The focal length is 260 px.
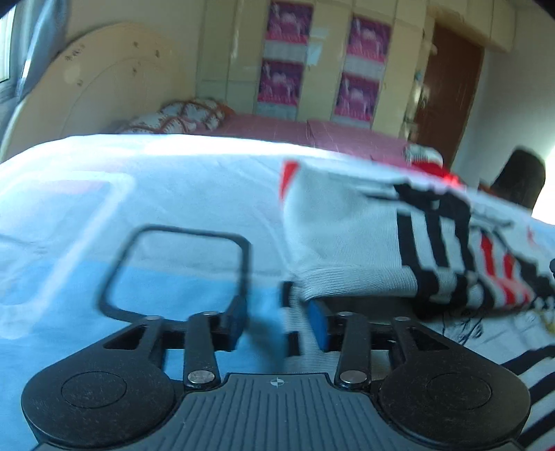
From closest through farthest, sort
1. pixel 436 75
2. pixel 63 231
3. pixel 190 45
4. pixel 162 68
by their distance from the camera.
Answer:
pixel 63 231 → pixel 162 68 → pixel 190 45 → pixel 436 75

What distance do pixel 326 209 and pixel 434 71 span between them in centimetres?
336.0

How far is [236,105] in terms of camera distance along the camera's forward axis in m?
2.252

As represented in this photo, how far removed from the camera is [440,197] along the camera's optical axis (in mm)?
340

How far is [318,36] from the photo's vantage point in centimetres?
179.5

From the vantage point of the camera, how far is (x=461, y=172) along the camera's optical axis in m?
2.829

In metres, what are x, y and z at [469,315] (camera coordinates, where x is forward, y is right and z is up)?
(0.169, 0.159, -0.060)

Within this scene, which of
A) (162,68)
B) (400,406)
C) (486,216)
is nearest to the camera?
(400,406)

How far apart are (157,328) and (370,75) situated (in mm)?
2674

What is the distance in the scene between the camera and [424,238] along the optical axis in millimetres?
235

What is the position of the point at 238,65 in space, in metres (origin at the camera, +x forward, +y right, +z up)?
(1.996, -0.376, 1.652)

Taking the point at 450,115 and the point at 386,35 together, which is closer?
the point at 386,35

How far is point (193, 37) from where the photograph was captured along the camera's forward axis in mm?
1662

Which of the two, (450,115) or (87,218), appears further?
(450,115)

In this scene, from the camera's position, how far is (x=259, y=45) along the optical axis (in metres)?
1.871

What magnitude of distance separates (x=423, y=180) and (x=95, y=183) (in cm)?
49.9

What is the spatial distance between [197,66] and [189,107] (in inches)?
39.44

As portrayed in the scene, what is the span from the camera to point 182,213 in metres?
0.237

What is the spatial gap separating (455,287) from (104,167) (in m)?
0.418

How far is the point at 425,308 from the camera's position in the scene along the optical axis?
0.531 ft

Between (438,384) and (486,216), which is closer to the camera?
(438,384)

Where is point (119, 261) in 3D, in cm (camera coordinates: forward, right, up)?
(17.7, -12.5, -1.4)

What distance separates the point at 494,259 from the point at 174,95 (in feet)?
6.811
